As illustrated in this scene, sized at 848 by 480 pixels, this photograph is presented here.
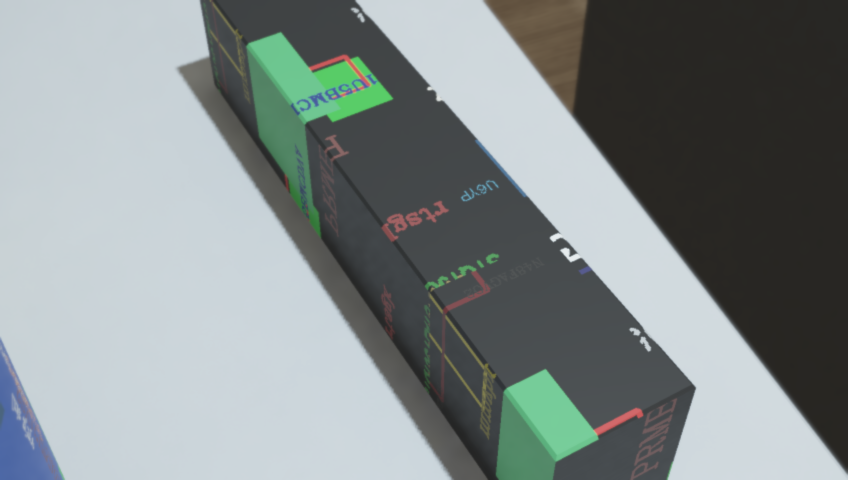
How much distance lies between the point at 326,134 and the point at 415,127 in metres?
0.024

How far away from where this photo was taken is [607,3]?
1091mm

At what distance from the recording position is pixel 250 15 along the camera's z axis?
33.8cm

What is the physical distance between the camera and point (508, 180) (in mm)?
293

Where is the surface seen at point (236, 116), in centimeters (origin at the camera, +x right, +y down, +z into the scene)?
(-6.0, -4.0, 37.3)

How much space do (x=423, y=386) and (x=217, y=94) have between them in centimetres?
13.5

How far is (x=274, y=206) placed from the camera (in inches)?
13.68

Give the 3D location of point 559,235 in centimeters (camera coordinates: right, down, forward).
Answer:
(3.3, -0.1, 28.1)

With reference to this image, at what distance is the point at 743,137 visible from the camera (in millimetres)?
944

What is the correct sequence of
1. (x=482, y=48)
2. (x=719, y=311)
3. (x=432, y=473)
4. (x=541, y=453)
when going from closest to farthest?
1. (x=541, y=453)
2. (x=432, y=473)
3. (x=719, y=311)
4. (x=482, y=48)

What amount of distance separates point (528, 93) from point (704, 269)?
730 millimetres

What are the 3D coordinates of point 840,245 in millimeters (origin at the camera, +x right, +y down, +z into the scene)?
(312, 4, 866)

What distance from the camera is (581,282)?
0.889ft

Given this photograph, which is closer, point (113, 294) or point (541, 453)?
point (541, 453)

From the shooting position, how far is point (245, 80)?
34.5cm

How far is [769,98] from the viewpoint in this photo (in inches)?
35.20

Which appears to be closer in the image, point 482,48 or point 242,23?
point 242,23

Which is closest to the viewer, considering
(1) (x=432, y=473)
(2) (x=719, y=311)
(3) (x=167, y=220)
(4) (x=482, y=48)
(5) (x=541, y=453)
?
(5) (x=541, y=453)

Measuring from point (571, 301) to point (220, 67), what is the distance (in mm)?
156

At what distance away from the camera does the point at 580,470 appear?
250 millimetres

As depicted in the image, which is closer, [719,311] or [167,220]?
[719,311]

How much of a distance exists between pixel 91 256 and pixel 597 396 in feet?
0.527

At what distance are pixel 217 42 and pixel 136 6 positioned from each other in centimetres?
7.1
